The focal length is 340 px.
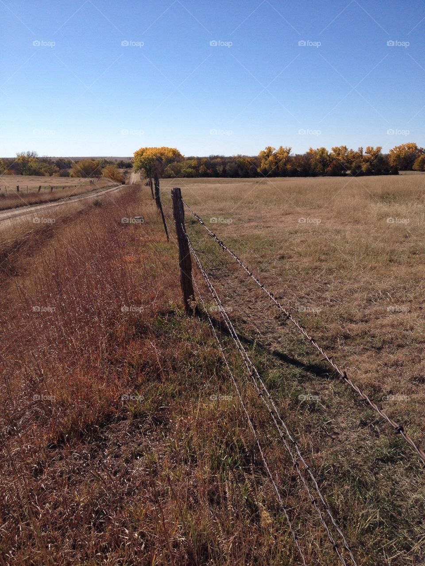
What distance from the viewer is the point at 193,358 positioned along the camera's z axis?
3584 mm

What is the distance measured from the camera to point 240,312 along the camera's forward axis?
200 inches

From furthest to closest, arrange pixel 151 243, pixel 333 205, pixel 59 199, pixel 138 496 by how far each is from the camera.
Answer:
1. pixel 59 199
2. pixel 333 205
3. pixel 151 243
4. pixel 138 496

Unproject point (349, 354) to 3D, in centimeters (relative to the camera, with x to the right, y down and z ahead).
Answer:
(160, 84, 393)

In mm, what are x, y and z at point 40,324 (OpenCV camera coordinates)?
(-2032, 488, 3986)

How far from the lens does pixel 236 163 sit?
59.9m

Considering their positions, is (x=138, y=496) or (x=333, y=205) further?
(x=333, y=205)

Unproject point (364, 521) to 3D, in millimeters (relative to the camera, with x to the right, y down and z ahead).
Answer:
(897, 1410, 1985)

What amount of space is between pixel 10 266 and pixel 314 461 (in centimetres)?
839

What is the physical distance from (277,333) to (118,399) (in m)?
2.26

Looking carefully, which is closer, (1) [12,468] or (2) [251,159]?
(1) [12,468]

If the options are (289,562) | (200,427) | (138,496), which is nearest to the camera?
(289,562)

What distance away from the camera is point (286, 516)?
1.92 meters

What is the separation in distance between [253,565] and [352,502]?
2.53ft

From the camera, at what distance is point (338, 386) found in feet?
10.9

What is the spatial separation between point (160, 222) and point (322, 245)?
590 centimetres

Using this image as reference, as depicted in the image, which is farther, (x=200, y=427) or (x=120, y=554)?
(x=200, y=427)

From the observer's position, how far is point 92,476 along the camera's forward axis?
7.37ft

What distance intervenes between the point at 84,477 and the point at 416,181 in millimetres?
23167

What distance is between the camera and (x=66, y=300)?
4.27 meters

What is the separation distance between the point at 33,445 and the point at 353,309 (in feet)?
14.3

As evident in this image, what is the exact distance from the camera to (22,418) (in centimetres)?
266

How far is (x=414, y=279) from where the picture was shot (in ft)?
20.2
